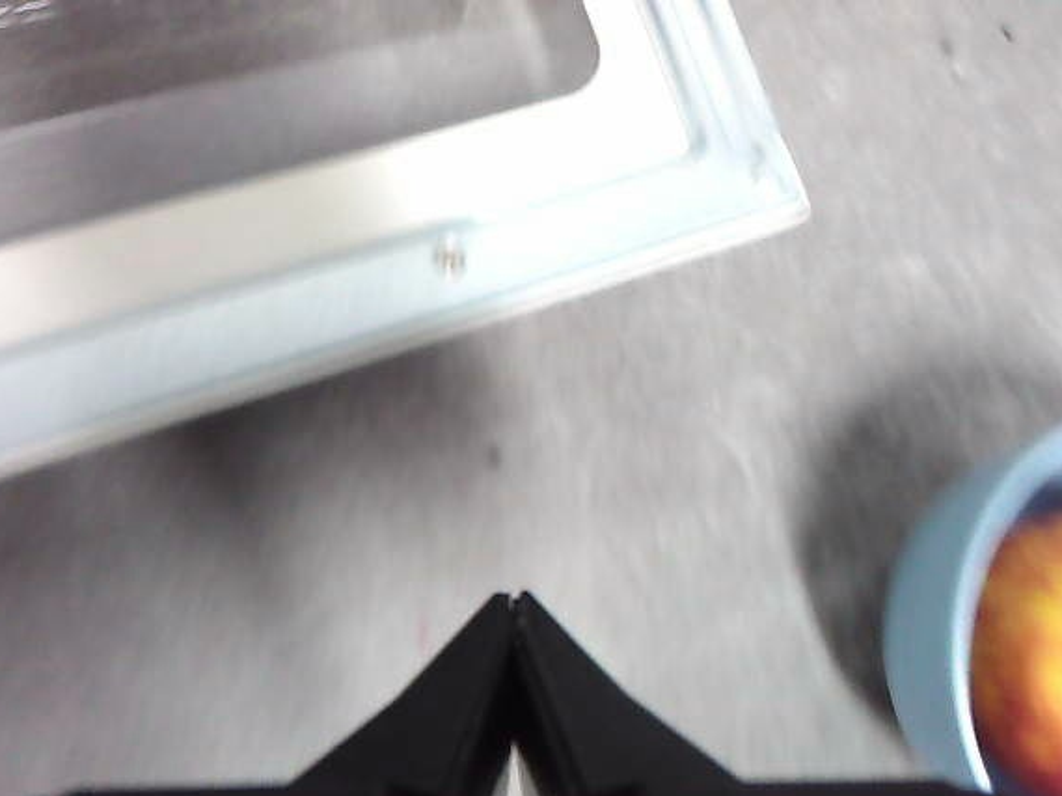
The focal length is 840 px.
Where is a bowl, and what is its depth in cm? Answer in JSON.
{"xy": [938, 578], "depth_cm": 19.8}
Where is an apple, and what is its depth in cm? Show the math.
Location: (1033, 629)
Edge pixels: (1032, 519), (1032, 791)
Apparent size = 791 - 519 = 272 px
Physical size ≈ 6.6 cm
Distance from the camera = focal length × physical size / apparent size = 840 × 6.6 / 272 = 20.4 cm
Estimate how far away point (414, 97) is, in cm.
22.8
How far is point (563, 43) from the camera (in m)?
0.24
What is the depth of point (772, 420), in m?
0.24
